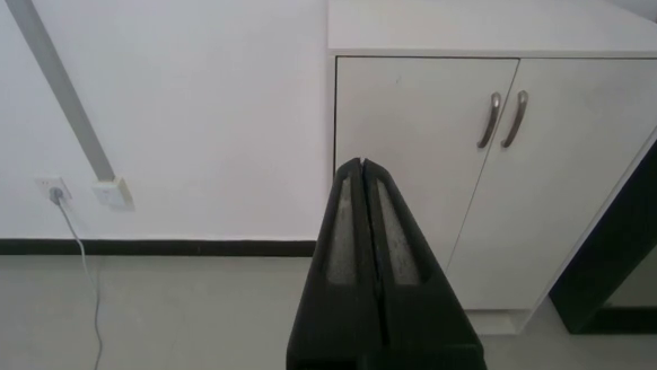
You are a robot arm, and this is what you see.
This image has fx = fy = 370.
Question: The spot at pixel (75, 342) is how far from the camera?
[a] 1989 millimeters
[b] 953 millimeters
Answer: b

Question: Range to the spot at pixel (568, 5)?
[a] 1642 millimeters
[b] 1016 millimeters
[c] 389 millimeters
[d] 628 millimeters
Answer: d

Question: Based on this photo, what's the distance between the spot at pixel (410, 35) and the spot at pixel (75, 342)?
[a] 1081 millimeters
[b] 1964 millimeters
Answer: a

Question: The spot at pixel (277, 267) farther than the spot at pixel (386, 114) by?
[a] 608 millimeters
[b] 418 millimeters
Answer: a

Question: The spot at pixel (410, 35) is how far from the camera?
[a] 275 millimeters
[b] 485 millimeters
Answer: b

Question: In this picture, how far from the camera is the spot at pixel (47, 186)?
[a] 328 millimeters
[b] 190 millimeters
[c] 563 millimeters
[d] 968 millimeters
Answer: d

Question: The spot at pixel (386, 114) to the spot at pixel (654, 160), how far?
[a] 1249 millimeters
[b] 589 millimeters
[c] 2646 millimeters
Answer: b

